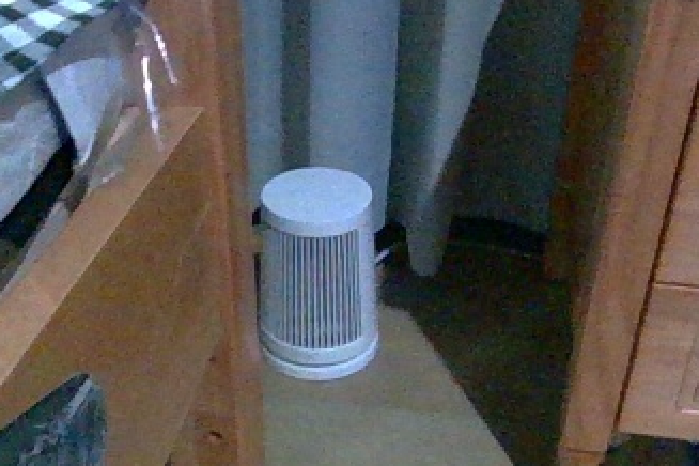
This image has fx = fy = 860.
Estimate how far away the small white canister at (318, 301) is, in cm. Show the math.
Actual size ≈ 22.1 cm
Edge pixels: (318, 167), (318, 379)
Apparent size = 379 - 167 = 212 px
Depth = focal length · actual size / apparent size = 860 · 22.1 / 212 = 89.7 cm
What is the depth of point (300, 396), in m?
0.88
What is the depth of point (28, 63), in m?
0.32
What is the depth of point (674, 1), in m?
0.47
